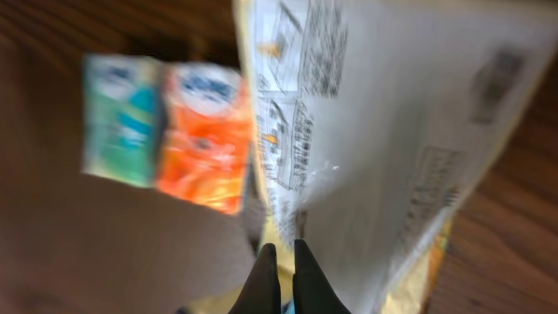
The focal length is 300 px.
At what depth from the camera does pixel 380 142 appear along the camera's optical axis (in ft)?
0.325

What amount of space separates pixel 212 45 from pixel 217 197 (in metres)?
0.090

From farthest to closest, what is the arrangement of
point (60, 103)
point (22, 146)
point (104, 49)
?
point (22, 146), point (60, 103), point (104, 49)

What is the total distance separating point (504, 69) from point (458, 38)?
0.019 metres

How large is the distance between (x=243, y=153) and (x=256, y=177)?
29mm

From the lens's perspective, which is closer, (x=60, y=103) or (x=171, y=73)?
(x=171, y=73)

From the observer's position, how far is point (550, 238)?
0.452ft

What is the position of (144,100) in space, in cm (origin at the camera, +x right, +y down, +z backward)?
(-7.3, -3.1, -16.3)

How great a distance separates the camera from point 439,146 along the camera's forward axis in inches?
3.85

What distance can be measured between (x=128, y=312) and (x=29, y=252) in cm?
11.3

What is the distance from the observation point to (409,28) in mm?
95

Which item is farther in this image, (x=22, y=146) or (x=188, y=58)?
(x=22, y=146)

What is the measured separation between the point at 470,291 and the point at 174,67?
0.189 metres

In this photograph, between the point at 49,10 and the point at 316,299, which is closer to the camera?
the point at 316,299

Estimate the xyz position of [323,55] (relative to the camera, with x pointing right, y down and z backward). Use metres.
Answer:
(0.014, -0.033, -0.098)

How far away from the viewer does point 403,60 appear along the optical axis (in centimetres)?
9.5

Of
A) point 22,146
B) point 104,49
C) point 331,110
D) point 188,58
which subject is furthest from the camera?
point 22,146

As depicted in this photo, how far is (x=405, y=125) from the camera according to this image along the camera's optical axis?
9.7 centimetres

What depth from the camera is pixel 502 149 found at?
139mm

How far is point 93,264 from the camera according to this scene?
0.780 ft

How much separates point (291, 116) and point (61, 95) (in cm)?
20.9

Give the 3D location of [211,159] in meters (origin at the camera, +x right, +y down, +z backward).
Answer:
(-0.034, 0.001, -0.155)

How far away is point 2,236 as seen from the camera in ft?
0.893
